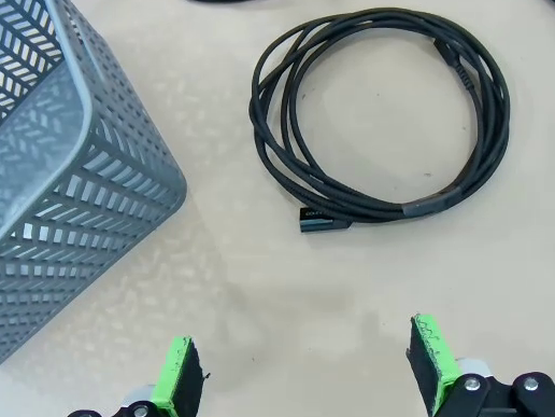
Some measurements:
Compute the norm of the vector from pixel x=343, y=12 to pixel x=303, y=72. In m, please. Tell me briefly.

A string stretched from pixel x=343, y=12 to pixel x=303, y=72 would measure 0.073 m.

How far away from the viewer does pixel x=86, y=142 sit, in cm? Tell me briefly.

Looking through the camera, pixel x=86, y=142 is about 14.9 cm away.

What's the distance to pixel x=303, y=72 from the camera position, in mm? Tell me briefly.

The range from the camera to pixel x=303, y=72 is 252 mm.

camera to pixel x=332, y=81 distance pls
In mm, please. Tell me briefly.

Pixel x=332, y=81 is at a depth of 266 mm.

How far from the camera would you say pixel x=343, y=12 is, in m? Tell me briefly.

In camera coordinates, pixel x=343, y=12 has a depth of 0.275 m.

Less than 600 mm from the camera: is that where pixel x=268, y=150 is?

Yep

